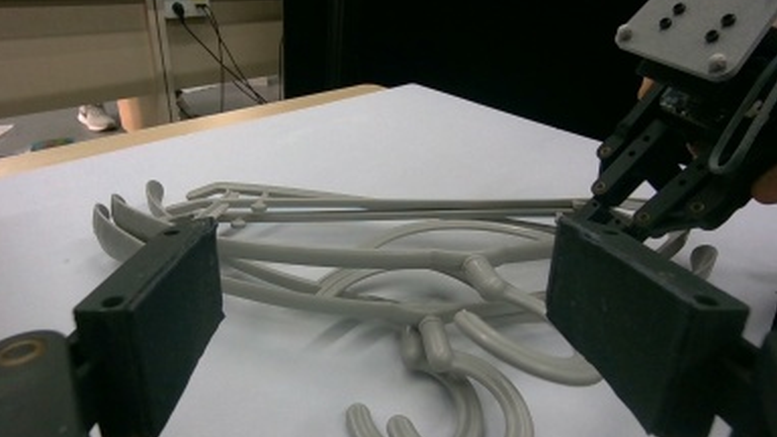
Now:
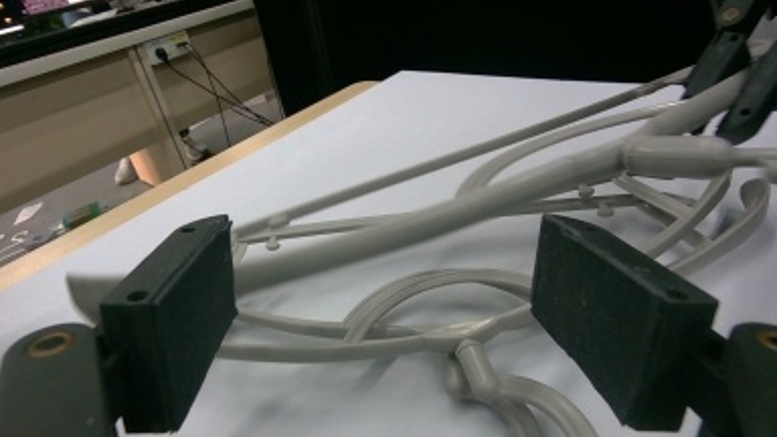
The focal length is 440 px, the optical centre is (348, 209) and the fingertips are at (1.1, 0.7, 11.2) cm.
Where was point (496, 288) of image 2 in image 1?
[461, 279]
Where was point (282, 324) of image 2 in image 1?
[259, 271]
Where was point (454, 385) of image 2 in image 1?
[411, 354]
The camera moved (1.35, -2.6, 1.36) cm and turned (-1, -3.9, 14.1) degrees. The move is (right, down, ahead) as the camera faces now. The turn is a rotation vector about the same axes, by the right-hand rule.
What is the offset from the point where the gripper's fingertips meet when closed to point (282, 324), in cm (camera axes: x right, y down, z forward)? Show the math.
Match in image 1: (259, 271)
Lens distortion: small
With the camera's turn undone = (259, 271) rotated by (1, 3.9, -14.1) degrees = (306, 279)
Parallax in y = 279 − 324 = -45 px
Pixels from centre = 279 − 209 = 70 px
Depth = (focal length × move down − pixels from centre × move ahead) ÷ parallax = (440 × (-2.6) − 70 × 1.36) ÷ (-45) = (-1144 − 95.2) ÷ (-45) = -1239.2 ÷ (-45) = 27.5 cm
Right of the camera = (x − centre x) × depth ÷ focal length = (282 − 348) × 27.5 ÷ 440 = -4.1 cm
Down from the camera = (y − centre y) × depth ÷ focal length = (324 − 209) × 27.5 ÷ 440 = 7.2 cm
Offset = (right, down, depth) − fingertips = (-4.1, 7.2, 27.5) − (1.1, 0.7, 11.2) = (-5.2, 6.5, 16.3) cm
If I closed now, would that point be between the fingertips? no
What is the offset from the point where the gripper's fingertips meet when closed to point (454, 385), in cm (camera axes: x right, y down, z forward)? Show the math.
Match in image 1: (411, 354)
Lens distortion: small
With the camera's turn undone = (411, 354) rotated by (1, 3.9, -14.1) degrees = (474, 324)
Parallax in y = 324 − 385 = -61 px
Pixels from centre = 324 − 209 = 115 px
Depth = (focal length × move down − pixels from centre × move ahead) ÷ parallax = (440 × (-2.6) − 115 × 1.36) ÷ (-61) = (-1144 − 156.4) ÷ (-61) = -1300.4 ÷ (-61) = 21.3 cm
Right of the camera = (x − centre x) × depth ÷ focal length = (454 − 348) × 21.3 ÷ 440 = 5.1 cm
Down from the camera = (y − centre y) × depth ÷ focal length = (385 − 209) × 21.3 ÷ 440 = 8.5 cm
Offset = (right, down, depth) − fingertips = (5.1, 8.5, 21.3) − (1.1, 0.7, 11.2) = (4.0, 7.8, 10.1) cm
If I closed now, would that point be between the fingertips? no
